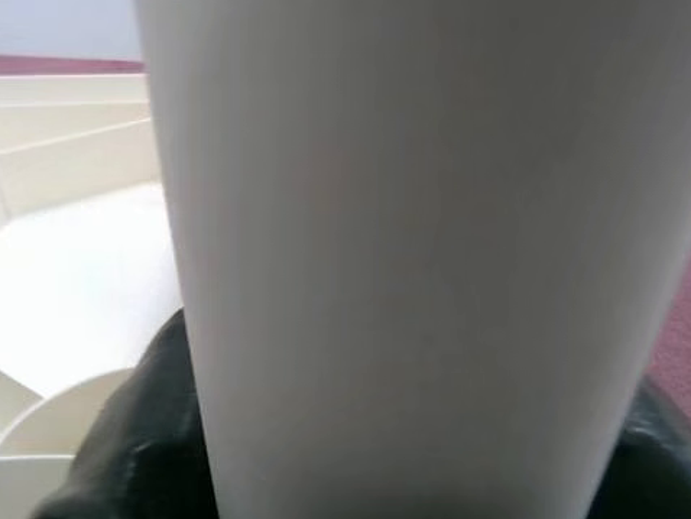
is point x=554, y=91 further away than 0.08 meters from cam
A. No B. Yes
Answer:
A
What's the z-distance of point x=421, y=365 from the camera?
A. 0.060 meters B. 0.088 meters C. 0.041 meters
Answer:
A
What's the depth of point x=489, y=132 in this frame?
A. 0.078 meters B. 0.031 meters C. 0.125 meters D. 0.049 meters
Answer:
D
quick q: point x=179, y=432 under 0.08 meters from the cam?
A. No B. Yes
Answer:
B
